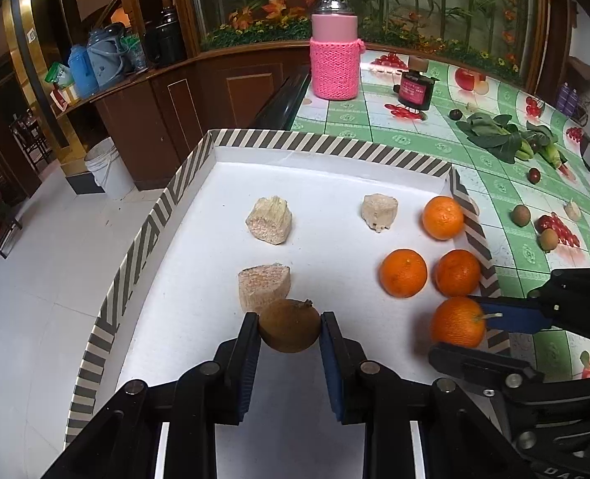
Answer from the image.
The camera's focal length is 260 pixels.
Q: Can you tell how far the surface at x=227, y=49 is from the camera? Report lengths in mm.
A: 922
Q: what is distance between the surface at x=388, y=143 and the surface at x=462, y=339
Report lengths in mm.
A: 243
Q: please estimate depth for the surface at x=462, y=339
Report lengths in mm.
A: 94
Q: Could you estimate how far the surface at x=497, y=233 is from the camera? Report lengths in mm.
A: 187
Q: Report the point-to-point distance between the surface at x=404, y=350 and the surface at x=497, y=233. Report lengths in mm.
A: 158
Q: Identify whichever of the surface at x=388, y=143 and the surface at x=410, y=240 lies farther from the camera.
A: surface at x=388, y=143
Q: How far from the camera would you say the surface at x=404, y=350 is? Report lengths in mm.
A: 129
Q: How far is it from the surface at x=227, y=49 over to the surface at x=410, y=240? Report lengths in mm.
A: 1228
